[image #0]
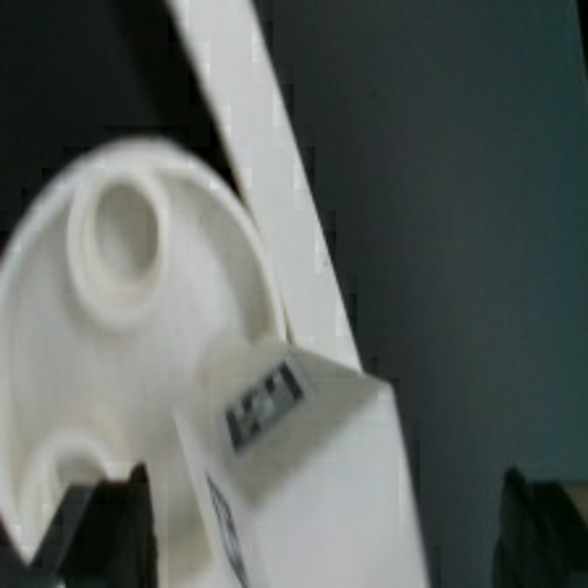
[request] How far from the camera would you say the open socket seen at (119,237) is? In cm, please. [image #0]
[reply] Maybe 15.6 cm.
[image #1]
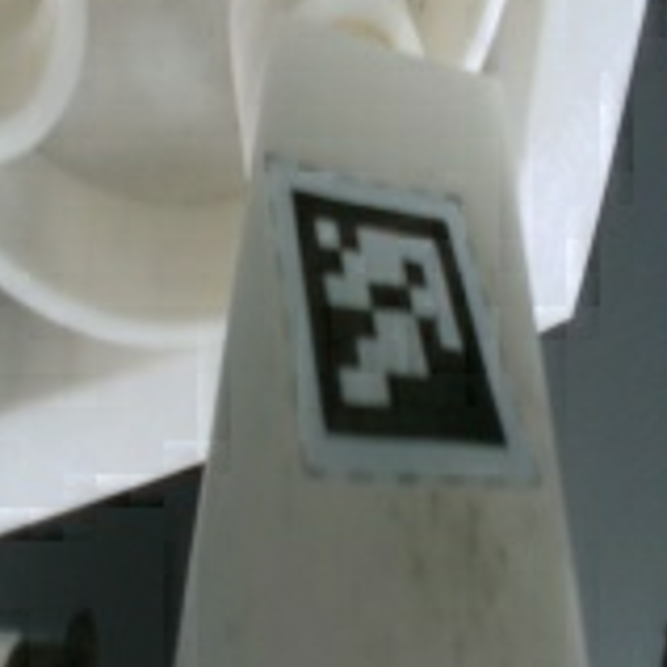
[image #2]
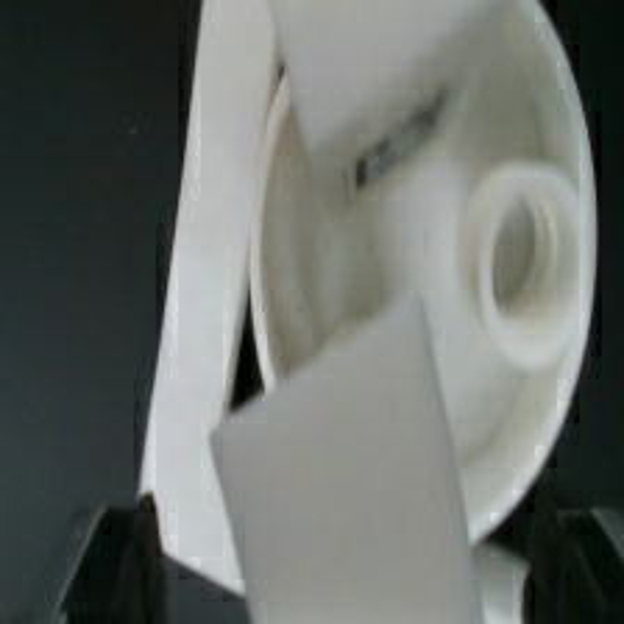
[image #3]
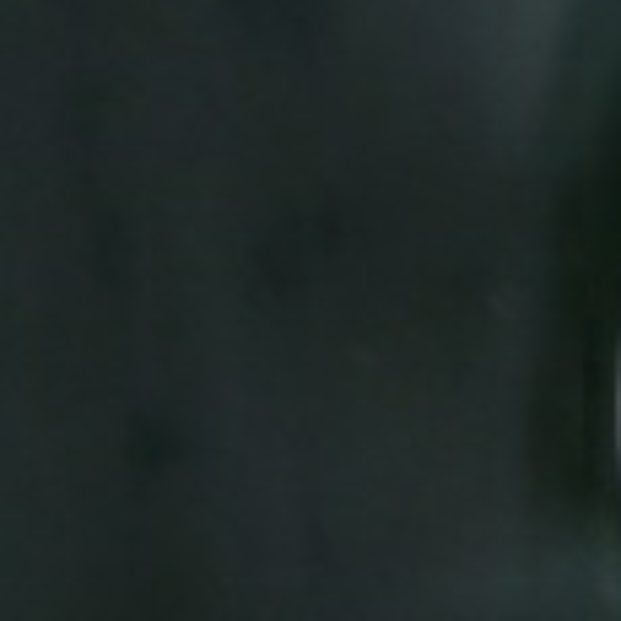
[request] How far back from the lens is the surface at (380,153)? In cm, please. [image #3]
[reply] 16.4 cm or so.
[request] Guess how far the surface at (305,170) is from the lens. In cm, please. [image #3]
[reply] 16.2 cm.
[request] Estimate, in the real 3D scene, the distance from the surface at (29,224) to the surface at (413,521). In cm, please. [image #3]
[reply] Roughly 8.6 cm.
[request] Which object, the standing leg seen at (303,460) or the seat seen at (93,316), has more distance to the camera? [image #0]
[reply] The seat sits farther back.
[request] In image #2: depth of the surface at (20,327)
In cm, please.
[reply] It's 16.3 cm away.
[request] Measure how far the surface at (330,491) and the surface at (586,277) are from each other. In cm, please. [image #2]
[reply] Around 10.5 cm, point to point.
